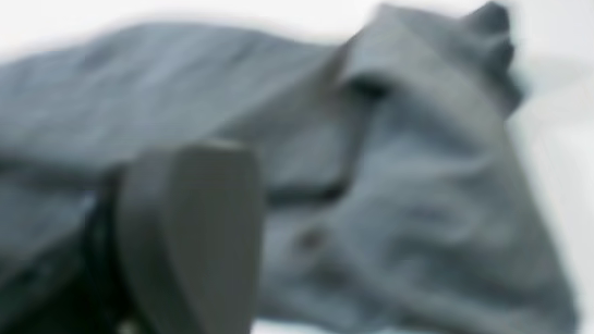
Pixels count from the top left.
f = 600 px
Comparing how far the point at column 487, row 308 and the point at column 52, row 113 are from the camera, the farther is the point at column 52, row 113.
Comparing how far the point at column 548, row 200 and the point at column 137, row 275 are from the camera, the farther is the point at column 548, row 200.
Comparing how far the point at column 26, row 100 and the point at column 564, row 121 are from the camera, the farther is the point at column 26, row 100.
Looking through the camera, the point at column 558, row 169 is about 11.9 in away.
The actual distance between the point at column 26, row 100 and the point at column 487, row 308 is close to 11.5 in.
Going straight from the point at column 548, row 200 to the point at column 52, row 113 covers 11.1 in.
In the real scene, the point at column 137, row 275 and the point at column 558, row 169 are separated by 10.8 in, point to point.
